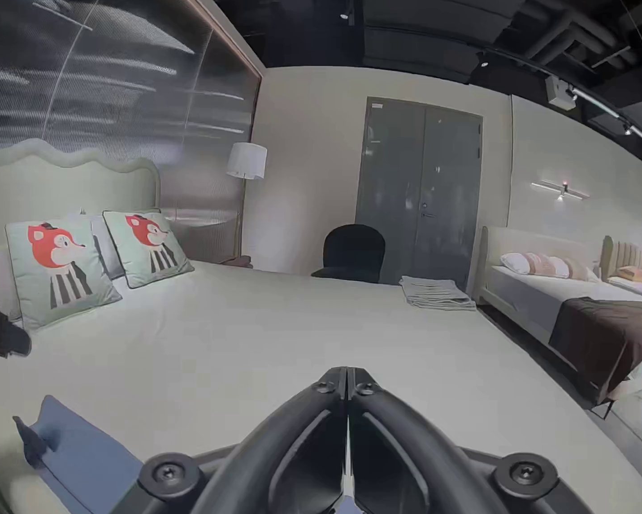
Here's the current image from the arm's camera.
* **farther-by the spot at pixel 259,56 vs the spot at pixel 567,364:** 5.7 ft.
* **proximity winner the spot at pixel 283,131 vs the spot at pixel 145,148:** The spot at pixel 145,148.
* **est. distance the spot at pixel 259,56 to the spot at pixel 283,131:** 4.3 ft.
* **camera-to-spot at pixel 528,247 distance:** 7.5 ft.
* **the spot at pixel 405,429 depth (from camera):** 0.2 ft.
